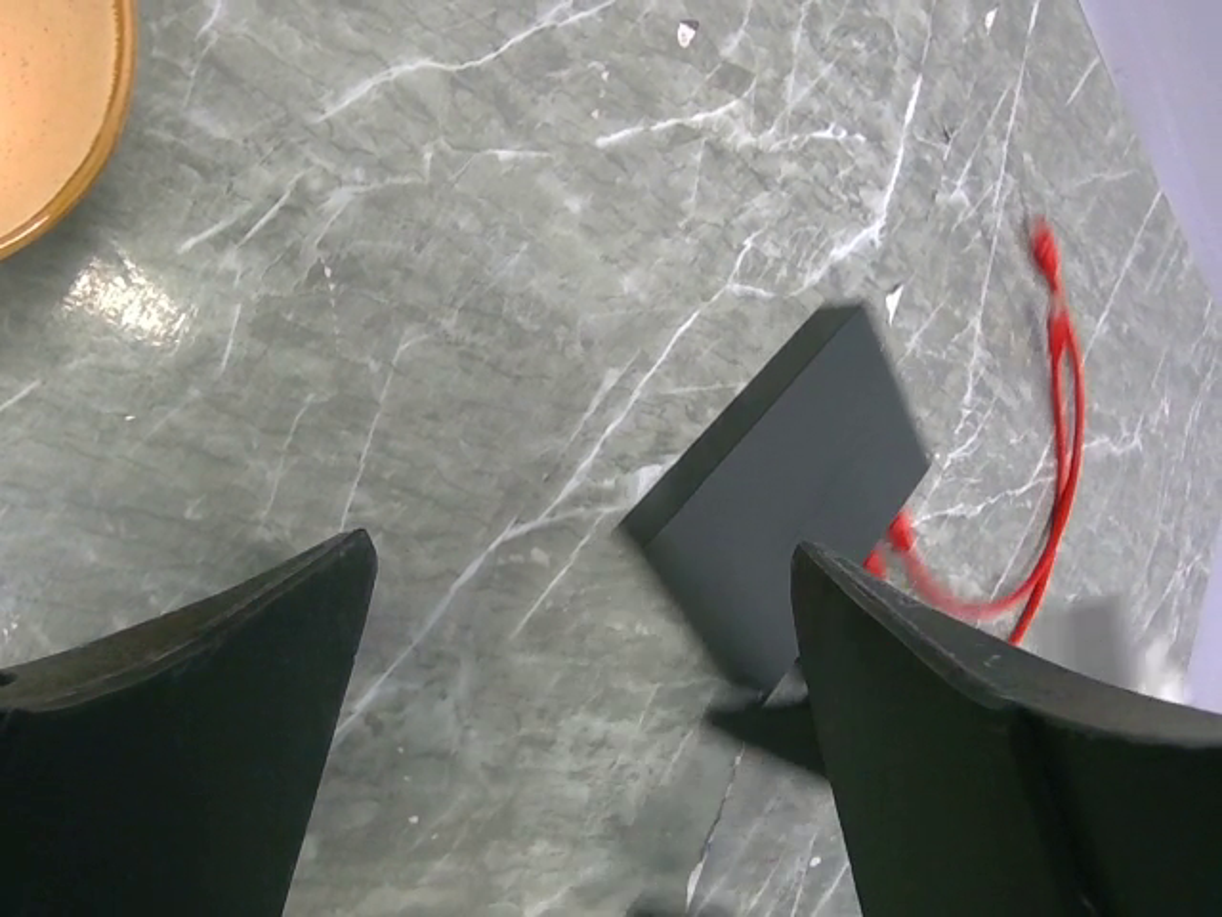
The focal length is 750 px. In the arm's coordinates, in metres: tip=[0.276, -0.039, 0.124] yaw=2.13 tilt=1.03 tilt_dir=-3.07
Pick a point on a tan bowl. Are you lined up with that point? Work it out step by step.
Tan bowl: at (39, 77)
Where the gripper would land if lowered vertically: (374, 509)
Gap right in the image ≈ -0.085 m
Gap up in the image ≈ 0.086 m
Image right, in the arm's axes = (cos(yaw), sin(yaw)) = (cos(2.13), sin(2.13)) = (-0.531, 0.848)
Image up, in the arm's axes = (-sin(yaw), cos(yaw)) = (-0.848, -0.531)
Move = gap right × image right + gap up × image up = -0.085 × (-0.531, 0.848) + 0.086 × (-0.848, -0.531) = (-0.028, -0.118) m
Target = tip + move = (0.276, -0.039) + (-0.028, -0.118) = (0.248, -0.157) m
Distance to move = √((-0.028)² + (-0.118)²) = 0.121 m
Lined up (within 0.02 m)? 0.121 ≥ 0.02, so no
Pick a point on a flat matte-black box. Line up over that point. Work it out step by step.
Flat matte-black box: at (795, 478)
Where the gripper would land if lowered vertically: (374, 509)
Gap right in the image ≈ 0.183 m
Gap up in the image ≈ 0.007 m
Image right, in the arm's axes = (cos(yaw), sin(yaw)) = (cos(2.13), sin(2.13)) = (-0.531, 0.848)
Image up, in the arm's axes = (-sin(yaw), cos(yaw)) = (-0.848, -0.531)
Move = gap right × image right + gap up × image up = 0.183 × (-0.531, 0.848) + 0.007 × (-0.848, -0.531) = (-0.103, 0.151) m
Target = tip + move = (0.276, -0.039) + (-0.103, 0.151) = (0.173, 0.112) m
Distance to move = √((-0.103)² + 0.151²) = 0.183 m
Lined up before moving (within 0.02 m)? 0.183 ≥ 0.02, so no
